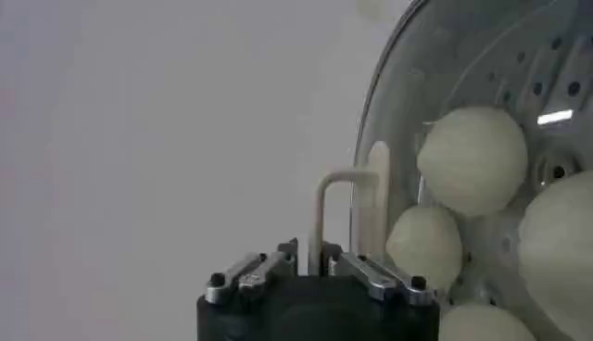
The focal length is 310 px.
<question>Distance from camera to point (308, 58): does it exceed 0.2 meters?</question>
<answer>Yep</answer>
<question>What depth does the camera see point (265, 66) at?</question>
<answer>0.516 meters</answer>
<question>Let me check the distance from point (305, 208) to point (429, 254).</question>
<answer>0.289 meters</answer>
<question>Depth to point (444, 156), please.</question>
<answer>0.196 meters</answer>
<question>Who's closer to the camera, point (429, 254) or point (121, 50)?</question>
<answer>Point (429, 254)</answer>
